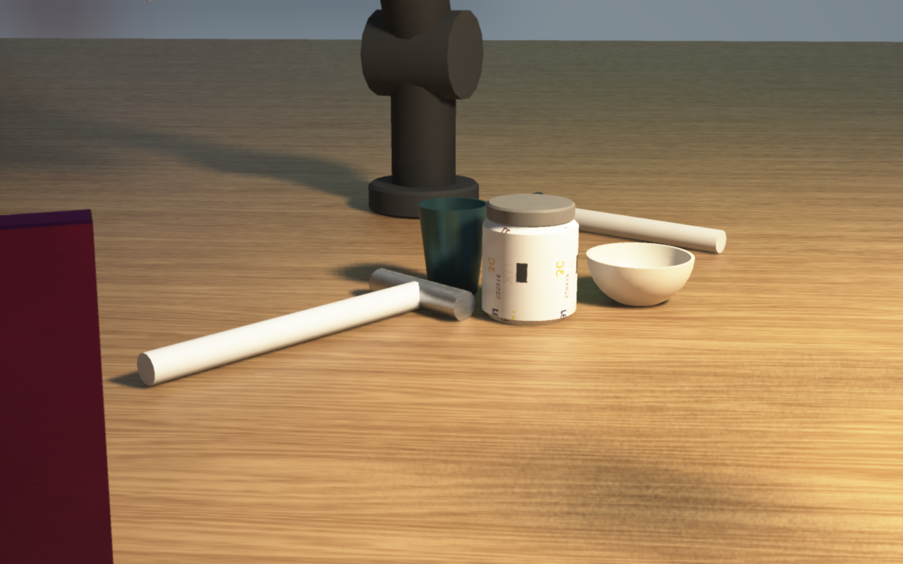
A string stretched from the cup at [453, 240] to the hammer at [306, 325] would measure eighteen centimetres.
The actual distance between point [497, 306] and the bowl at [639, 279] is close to thirteen centimetres.
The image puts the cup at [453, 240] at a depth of one hundred centimetres.
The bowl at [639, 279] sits ninety-six centimetres from the camera.
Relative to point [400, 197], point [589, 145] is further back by sixty-one centimetres.
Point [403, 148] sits one hundred thirty-six centimetres from the camera.
